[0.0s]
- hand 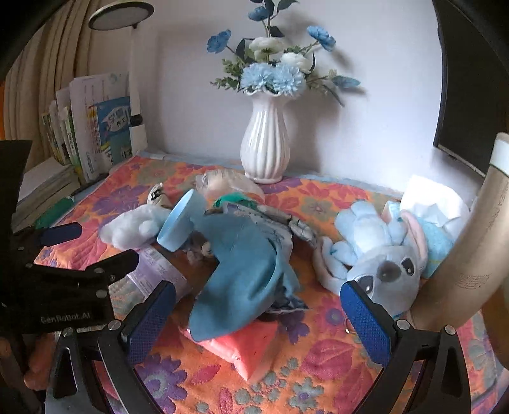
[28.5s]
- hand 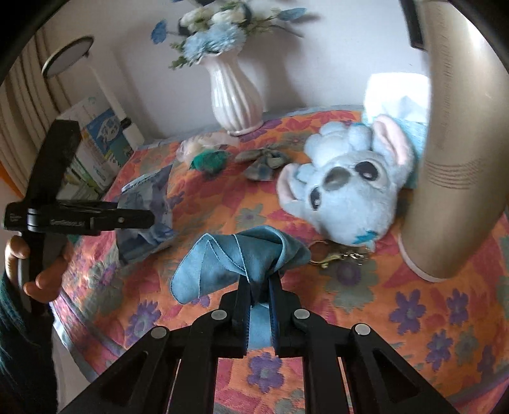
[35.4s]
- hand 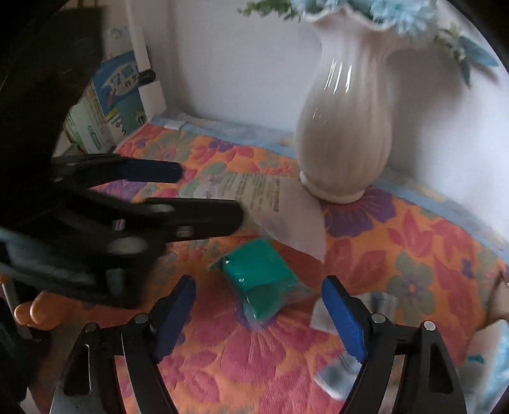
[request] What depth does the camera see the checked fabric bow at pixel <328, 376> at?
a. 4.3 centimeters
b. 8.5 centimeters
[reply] b.
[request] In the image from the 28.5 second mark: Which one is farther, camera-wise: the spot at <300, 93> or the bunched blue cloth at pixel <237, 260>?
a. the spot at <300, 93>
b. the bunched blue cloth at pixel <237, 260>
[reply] a.
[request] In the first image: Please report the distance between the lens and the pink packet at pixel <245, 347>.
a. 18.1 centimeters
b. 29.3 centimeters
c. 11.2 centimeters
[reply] c.
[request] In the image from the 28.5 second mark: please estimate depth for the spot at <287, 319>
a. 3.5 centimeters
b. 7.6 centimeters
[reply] b.
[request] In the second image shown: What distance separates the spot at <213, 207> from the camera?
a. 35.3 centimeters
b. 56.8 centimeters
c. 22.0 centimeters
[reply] c.
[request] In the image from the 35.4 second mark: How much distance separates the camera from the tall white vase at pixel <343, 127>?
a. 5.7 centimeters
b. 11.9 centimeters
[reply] b.
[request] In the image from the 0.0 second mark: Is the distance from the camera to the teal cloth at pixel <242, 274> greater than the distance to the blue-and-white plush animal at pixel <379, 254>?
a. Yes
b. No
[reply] b.
